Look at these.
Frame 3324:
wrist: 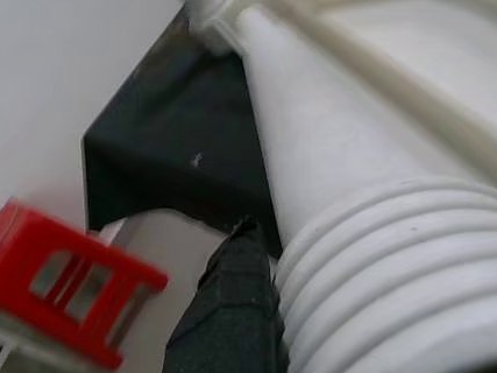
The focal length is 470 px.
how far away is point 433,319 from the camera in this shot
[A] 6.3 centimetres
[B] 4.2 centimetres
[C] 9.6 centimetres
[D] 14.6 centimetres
A
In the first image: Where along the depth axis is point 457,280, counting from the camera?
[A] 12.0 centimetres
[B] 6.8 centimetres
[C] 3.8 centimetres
B
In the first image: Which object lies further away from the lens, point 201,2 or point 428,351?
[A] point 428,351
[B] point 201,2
B
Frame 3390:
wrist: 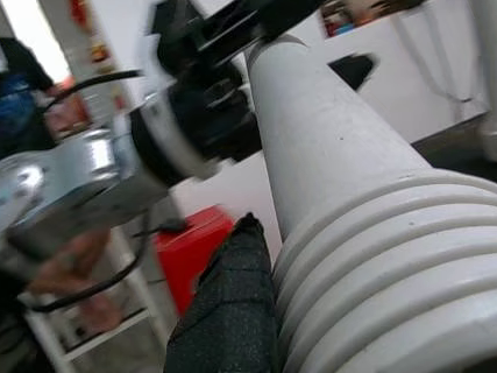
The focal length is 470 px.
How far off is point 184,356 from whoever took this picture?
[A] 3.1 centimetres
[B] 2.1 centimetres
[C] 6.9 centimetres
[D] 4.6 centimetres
C
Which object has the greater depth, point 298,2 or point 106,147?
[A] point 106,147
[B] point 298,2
A
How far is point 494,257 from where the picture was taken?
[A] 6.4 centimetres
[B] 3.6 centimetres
A
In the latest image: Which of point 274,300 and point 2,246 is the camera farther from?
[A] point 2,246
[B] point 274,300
A
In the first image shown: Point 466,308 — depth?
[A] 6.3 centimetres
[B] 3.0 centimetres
A
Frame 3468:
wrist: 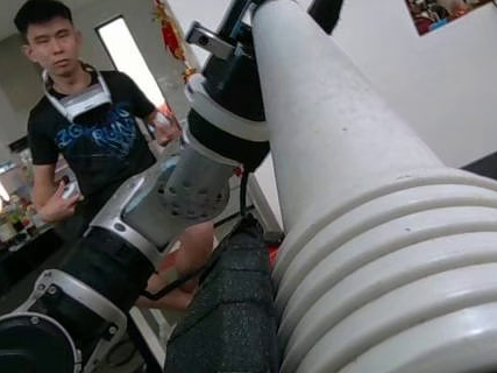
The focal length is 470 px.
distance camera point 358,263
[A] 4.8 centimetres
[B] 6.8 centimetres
B
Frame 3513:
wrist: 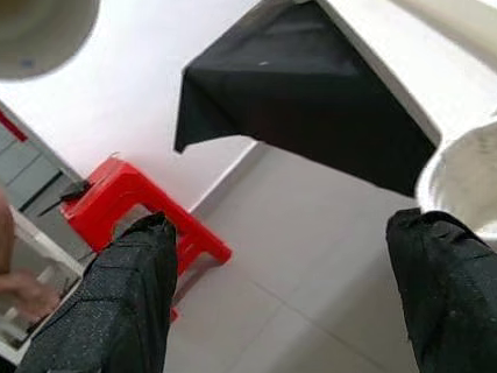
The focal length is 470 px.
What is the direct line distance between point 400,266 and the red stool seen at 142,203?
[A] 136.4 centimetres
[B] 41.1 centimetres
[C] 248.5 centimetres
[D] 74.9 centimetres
A
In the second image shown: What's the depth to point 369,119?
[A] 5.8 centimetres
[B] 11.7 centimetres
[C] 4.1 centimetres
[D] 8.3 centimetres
B
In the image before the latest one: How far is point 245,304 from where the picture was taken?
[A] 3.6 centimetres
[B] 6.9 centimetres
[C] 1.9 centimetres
B
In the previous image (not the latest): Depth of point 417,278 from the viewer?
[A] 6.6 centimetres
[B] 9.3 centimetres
A
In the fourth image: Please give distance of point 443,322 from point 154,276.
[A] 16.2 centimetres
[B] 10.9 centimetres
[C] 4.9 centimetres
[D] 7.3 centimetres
C
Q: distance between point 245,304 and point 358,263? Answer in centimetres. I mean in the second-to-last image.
1.8 centimetres
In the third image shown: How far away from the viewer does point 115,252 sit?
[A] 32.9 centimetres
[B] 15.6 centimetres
A
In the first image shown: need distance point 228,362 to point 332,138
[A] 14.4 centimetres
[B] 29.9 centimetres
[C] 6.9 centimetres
C
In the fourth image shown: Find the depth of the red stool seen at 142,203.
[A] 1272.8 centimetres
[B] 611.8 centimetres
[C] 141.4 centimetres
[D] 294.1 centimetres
C
